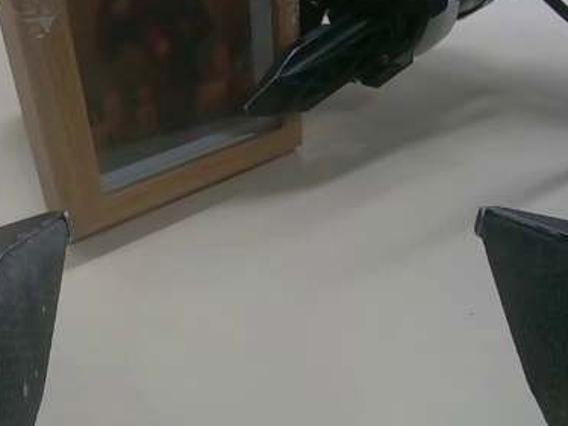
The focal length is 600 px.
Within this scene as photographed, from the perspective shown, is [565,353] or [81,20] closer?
[565,353]

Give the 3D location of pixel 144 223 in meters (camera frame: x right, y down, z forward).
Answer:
(-0.057, 0.004, 0.239)

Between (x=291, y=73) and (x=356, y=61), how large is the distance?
0.03 metres

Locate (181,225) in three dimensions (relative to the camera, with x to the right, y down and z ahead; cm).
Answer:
(-4.2, 0.5, 24.2)

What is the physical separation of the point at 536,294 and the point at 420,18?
0.598ft

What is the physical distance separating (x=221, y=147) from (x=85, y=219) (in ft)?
0.21

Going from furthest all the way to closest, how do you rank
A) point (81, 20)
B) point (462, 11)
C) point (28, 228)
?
point (462, 11) → point (81, 20) → point (28, 228)

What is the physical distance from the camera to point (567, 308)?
8.2 cm

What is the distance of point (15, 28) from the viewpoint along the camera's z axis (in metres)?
0.18

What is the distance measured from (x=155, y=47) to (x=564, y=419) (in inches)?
7.23

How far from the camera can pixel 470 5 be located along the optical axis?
276 millimetres

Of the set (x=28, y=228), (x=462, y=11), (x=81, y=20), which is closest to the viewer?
(x=28, y=228)

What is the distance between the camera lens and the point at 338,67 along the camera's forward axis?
0.24 m

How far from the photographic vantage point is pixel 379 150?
0.940 ft

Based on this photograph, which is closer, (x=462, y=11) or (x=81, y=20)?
(x=81, y=20)

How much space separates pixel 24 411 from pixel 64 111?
145mm

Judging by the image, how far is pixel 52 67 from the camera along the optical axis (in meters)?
0.19

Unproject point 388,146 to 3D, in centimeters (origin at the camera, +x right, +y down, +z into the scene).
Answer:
(4.9, -3.2, 29.0)

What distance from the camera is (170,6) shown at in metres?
0.22

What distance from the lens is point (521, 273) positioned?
0.305 ft

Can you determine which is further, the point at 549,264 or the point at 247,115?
the point at 247,115

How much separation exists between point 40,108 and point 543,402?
0.556 ft

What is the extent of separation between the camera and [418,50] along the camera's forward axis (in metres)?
0.26
